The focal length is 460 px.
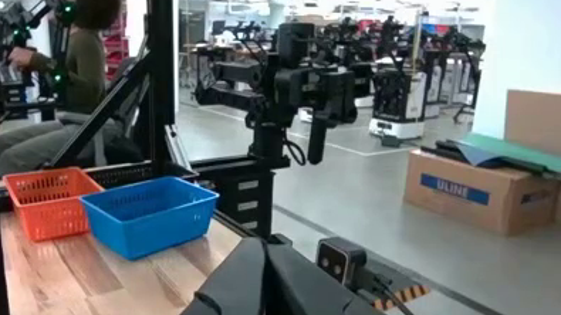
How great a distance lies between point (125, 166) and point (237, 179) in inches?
9.01

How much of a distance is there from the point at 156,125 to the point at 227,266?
727mm

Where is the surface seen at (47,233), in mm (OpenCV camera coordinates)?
(-309, 100, 574)

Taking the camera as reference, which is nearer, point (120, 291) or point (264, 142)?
point (120, 291)

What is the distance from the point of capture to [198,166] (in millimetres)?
878

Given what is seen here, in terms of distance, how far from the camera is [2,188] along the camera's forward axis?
666 mm

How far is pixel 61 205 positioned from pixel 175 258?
0.175m

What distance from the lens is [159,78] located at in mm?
765

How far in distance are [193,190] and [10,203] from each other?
0.294 m

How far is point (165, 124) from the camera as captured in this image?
30.86 inches

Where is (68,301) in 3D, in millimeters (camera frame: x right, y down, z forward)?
(-218, 148, 444)

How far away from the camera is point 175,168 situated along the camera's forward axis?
75.7 centimetres

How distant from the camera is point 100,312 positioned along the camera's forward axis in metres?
0.429

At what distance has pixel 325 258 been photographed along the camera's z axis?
0.497 m

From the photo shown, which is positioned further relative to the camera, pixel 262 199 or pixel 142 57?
pixel 262 199

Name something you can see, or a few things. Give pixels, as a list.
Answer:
- person (77,57)

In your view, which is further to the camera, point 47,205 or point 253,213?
point 253,213

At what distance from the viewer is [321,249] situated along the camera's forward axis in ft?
1.635
